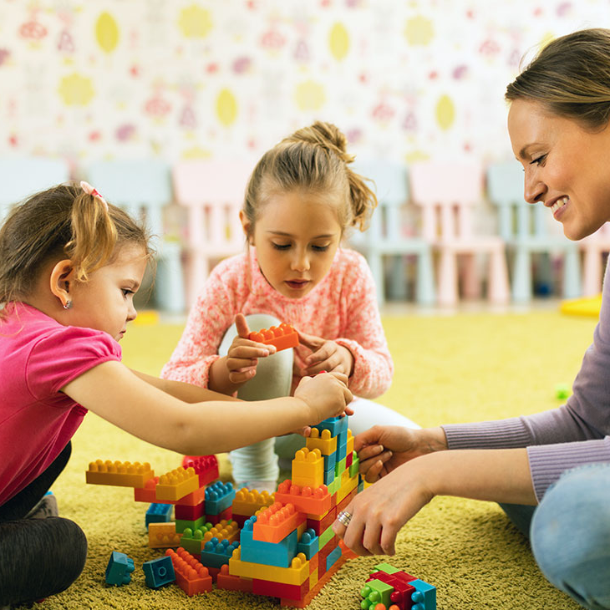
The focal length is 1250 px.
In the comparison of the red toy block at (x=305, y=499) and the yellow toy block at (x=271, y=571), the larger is the yellow toy block.
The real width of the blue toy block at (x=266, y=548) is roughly 0.06 m.
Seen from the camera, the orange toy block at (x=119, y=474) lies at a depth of 1.43 m.
